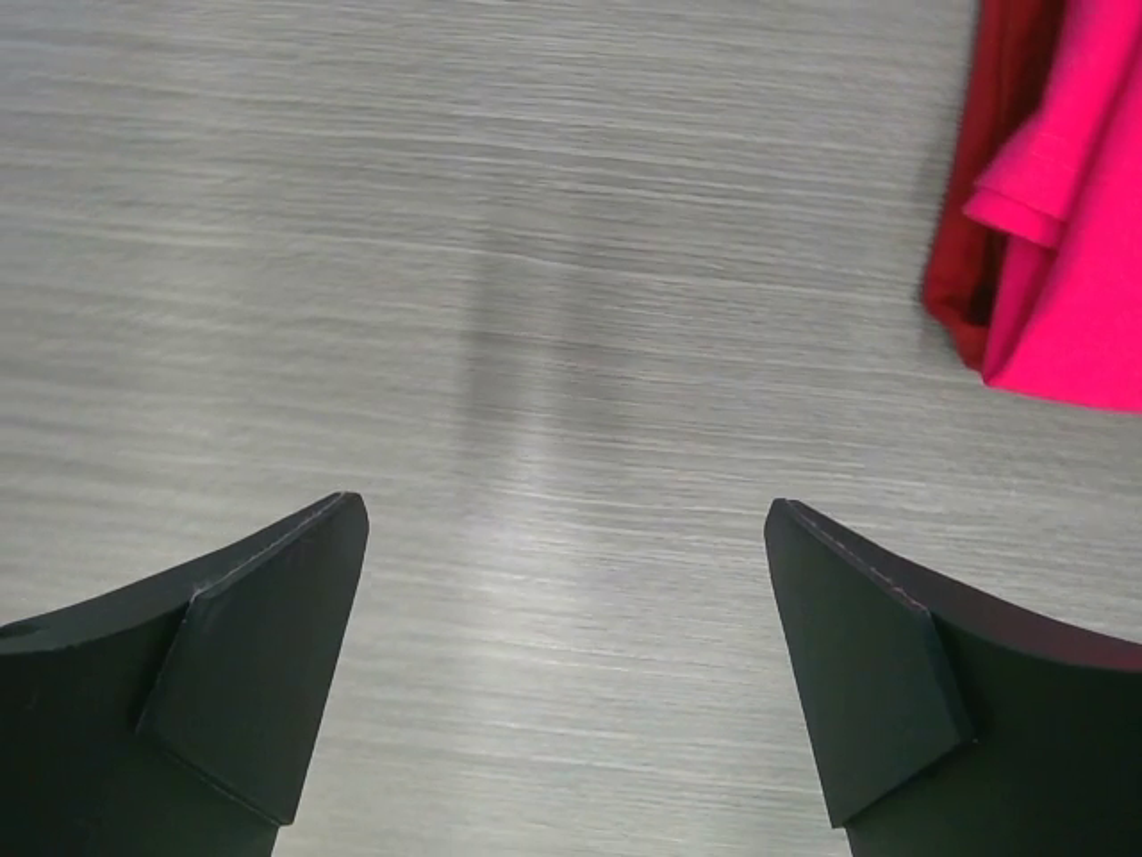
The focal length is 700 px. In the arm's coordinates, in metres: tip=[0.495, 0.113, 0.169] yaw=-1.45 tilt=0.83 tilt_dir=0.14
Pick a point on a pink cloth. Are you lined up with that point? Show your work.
Pink cloth: pixel (1060, 188)
Going straight down, the gripper lands at: (574, 456)
Gap right in the image ≈ 0.165 m
Gap up in the image ≈ 0.096 m
Image right, in the arm's axes = (cos(yaw), sin(yaw)) = (cos(-1.45), sin(-1.45)) = (0.121, -0.993)
Image up, in the arm's axes = (-sin(yaw), cos(yaw)) = (0.993, 0.121)
Move = gap right * image right + gap up * image up = 0.165 * (0.121, -0.993) + 0.096 * (0.993, 0.121) = (0.115, -0.152) m
New position = tip + move = (0.495, 0.113) + (0.115, -0.152) = (0.610, -0.039) m
Distance to move = sqrt(0.115^2 + (-0.152)^2) = 0.191 m
Lined up (within 0.02 m)? 0.191 >= 0.02, so no
